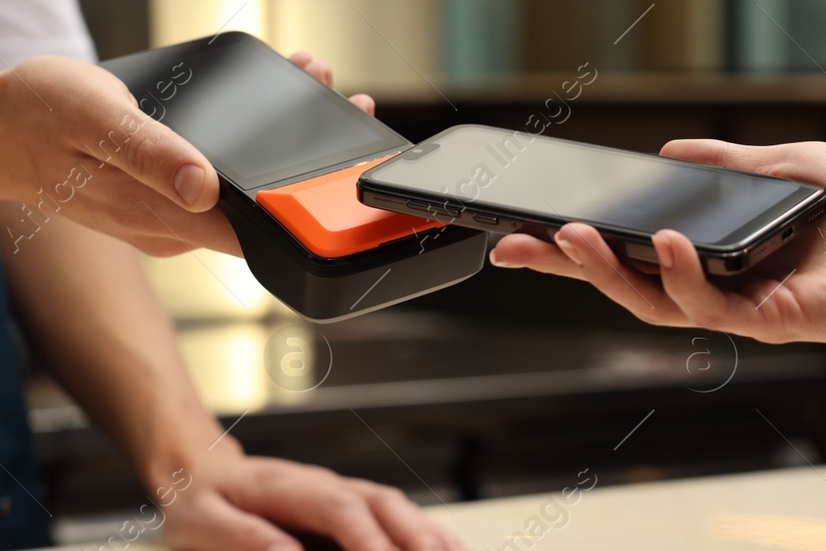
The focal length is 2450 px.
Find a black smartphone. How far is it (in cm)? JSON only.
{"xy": [594, 194], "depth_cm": 77.6}
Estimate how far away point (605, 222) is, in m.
0.76
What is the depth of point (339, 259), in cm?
78.8
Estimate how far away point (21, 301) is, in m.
1.06
